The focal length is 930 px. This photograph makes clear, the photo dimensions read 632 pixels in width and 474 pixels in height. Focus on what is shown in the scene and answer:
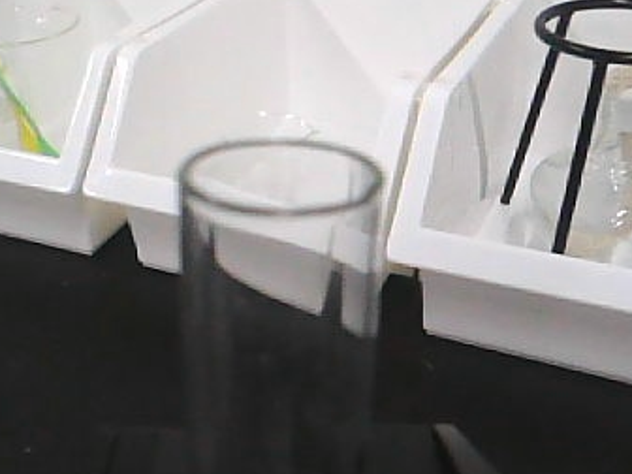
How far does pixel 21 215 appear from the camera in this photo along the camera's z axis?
1.671ft

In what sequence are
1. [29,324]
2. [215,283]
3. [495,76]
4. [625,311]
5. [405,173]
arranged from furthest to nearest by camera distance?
[495,76] → [29,324] → [405,173] → [625,311] → [215,283]

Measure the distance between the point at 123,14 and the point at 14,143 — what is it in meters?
0.139

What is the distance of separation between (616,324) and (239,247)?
0.333m

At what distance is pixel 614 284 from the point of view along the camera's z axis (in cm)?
37.2

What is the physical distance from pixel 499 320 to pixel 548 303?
0.027m

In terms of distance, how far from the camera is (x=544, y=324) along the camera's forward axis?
1.349ft

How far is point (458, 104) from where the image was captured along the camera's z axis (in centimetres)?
42.9

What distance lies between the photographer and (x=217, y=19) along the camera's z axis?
53.1 centimetres

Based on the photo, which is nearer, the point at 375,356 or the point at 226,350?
the point at 226,350

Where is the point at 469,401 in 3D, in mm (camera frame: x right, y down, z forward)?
(66, 71, 407)

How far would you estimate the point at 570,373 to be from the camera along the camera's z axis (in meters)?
0.423

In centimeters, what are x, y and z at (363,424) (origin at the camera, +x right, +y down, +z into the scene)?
(0.5, 2.0, 10.0)

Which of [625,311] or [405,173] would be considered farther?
[405,173]

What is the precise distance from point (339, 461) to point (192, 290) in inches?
0.90

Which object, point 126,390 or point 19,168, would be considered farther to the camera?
point 19,168

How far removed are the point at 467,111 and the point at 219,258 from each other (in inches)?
14.77

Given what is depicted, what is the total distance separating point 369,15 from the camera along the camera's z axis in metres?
0.594

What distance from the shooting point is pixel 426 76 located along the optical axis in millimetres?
430

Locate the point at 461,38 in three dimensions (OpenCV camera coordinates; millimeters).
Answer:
(73, -100, 477)

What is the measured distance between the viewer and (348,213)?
98 mm

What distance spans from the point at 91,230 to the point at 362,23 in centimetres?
22.2

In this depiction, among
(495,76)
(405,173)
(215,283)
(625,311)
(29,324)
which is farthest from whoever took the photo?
(495,76)
